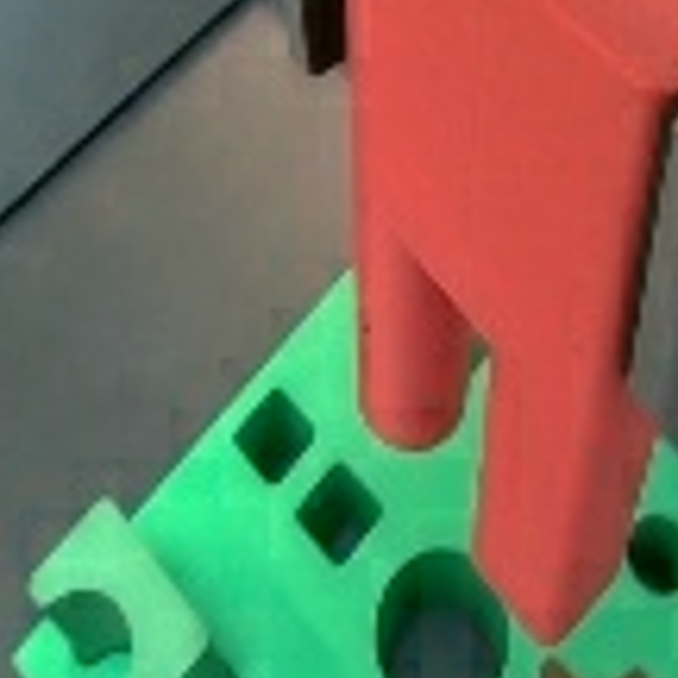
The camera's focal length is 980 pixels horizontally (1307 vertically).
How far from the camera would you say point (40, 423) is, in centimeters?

49.0 centimeters

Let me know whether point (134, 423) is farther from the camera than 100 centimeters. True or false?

False

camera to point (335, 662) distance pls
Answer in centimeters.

37.9 centimeters

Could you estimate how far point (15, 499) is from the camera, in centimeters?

47.5 centimeters

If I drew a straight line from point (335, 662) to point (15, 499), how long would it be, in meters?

0.181 meters

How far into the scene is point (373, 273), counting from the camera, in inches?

6.9 inches

